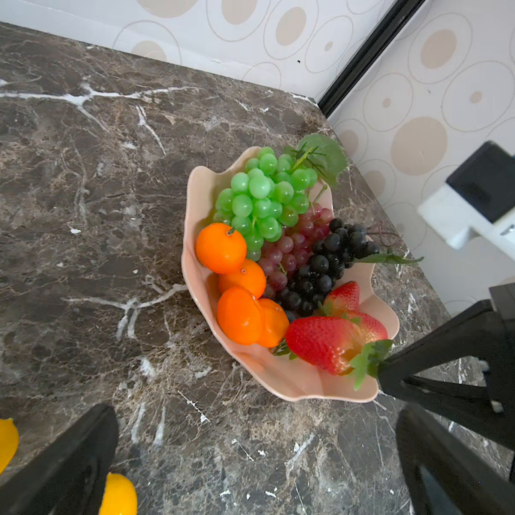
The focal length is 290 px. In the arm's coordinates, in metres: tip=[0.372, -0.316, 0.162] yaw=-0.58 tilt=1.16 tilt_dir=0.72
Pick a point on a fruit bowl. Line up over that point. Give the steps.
Fruit bowl: pixel (298, 381)
Where the gripper would land: (140, 452)
Error right in the image ≈ 0.107 m
Error up in the image ≈ 0.046 m
Image right, in the arm's axes = (cos(yaw), sin(yaw)) = (cos(-0.58), sin(-0.58)) = (0.836, -0.548)
Image up, in the arm's axes = (-sin(yaw), cos(yaw)) = (0.548, 0.836)
Move = error right · image right + error up · image up = 0.107 · (0.836, -0.548) + 0.046 · (0.548, 0.836) = (0.115, -0.020) m
Target = tip + move = (0.372, -0.316) + (0.115, -0.020) = (0.487, -0.336) m
Distance to move = √(0.115² + (-0.020)²) = 0.117 m
Lined up before the move (within 0.02 m)? 0.117 ≥ 0.02, so no
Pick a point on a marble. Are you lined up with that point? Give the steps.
Marble: pixel (29, 143)
Where the gripper would land: (140, 452)
Error right in the image ≈ -0.143 m
Error up in the image ≈ 0.213 m
Image right, in the arm's axes = (cos(yaw), sin(yaw)) = (cos(-0.58), sin(-0.58)) = (0.836, -0.548)
Image up, in the arm's axes = (-sin(yaw), cos(yaw)) = (0.548, 0.836)
Move = error right · image right + error up · image up = -0.143 · (0.836, -0.548) + 0.213 · (0.548, 0.836) = (-0.003, 0.256) m
Target = tip + move = (0.372, -0.316) + (-0.003, 0.256) = (0.369, -0.060) m
Distance to move = √((-0.003)² + 0.256²) = 0.256 m
Lined up (within 0.02 m)? 0.256 ≥ 0.02, so no
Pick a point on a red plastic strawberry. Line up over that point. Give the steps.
Red plastic strawberry: pixel (329, 342)
Where the gripper would land: (140, 452)
Error right in the image ≈ 0.093 m
Error up in the image ≈ 0.057 m
Image right, in the arm's axes = (cos(yaw), sin(yaw)) = (cos(-0.58), sin(-0.58)) = (0.836, -0.548)
Image up, in the arm's axes = (-sin(yaw), cos(yaw)) = (0.548, 0.836)
Move = error right · image right + error up · image up = 0.093 · (0.836, -0.548) + 0.057 · (0.548, 0.836) = (0.109, -0.003) m
Target = tip + move = (0.372, -0.316) + (0.109, -0.003) = (0.481, -0.319) m
Distance to move = √(0.109² + (-0.003)²) = 0.109 m
Lined up before the move (within 0.02 m)? 0.109 ≥ 0.02, so no
